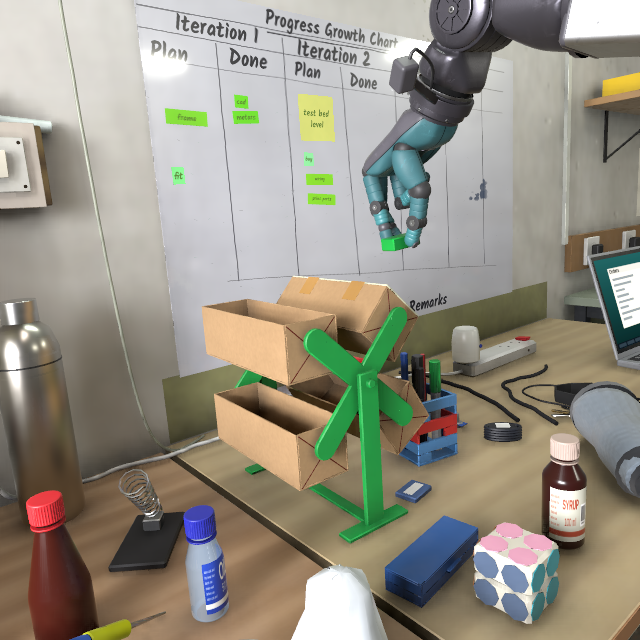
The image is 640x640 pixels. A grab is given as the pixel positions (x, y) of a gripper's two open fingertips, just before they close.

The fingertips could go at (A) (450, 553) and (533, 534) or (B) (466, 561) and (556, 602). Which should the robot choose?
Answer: B

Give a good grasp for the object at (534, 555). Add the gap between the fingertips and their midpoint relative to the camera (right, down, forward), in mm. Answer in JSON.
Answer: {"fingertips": [[466, 569], [568, 578]], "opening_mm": 86, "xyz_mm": [176, 227, 484]}

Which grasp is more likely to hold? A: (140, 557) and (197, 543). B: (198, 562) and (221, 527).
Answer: B

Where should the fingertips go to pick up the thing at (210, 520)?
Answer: [[174, 549], [229, 537]]

